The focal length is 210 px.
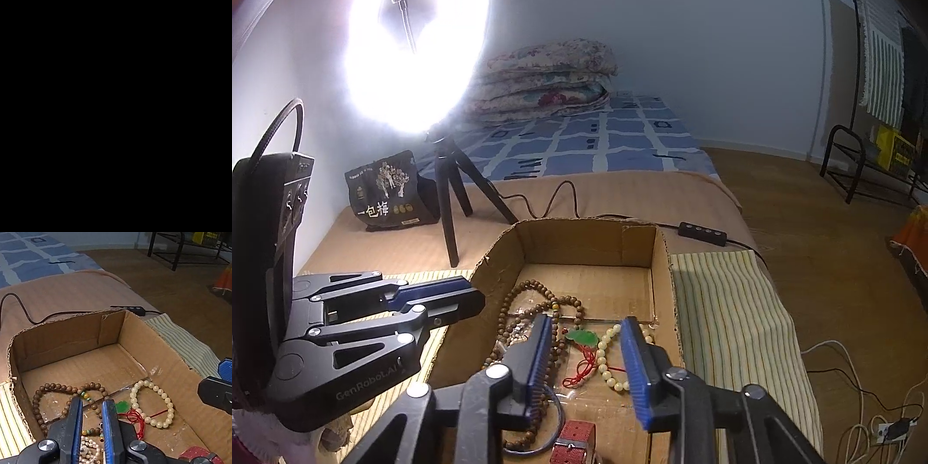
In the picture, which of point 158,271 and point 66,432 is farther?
point 158,271

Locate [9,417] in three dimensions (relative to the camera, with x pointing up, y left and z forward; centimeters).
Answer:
(-7.8, 11.8, 20.3)

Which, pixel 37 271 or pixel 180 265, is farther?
pixel 180 265

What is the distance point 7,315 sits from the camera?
0.334m

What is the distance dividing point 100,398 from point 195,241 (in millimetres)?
2027

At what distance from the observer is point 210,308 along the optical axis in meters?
1.265

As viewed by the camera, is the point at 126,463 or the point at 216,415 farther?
the point at 216,415

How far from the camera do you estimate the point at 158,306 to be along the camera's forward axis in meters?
1.153

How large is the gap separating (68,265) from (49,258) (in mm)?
88

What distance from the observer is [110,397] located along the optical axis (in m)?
0.242

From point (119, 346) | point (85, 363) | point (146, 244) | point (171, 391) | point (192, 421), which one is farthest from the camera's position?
point (146, 244)

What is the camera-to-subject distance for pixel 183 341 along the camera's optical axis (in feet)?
1.182

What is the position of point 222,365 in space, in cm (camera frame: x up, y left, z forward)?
(-1.3, -8.5, 14.9)

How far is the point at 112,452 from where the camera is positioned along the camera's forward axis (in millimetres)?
76

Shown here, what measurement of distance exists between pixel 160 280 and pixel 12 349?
1380 millimetres

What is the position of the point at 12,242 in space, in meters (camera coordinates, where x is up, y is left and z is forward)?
(0.452, 0.420, 0.716)

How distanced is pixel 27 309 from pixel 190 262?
201.6 cm

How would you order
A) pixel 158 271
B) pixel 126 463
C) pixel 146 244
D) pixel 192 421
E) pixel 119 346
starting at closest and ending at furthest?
pixel 126 463, pixel 192 421, pixel 119 346, pixel 158 271, pixel 146 244

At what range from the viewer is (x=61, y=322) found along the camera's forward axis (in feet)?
0.791

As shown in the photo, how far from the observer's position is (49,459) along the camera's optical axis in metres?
0.070

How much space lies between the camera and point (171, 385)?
0.828 feet

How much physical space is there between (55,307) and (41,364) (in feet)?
0.502

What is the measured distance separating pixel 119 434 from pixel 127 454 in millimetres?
12
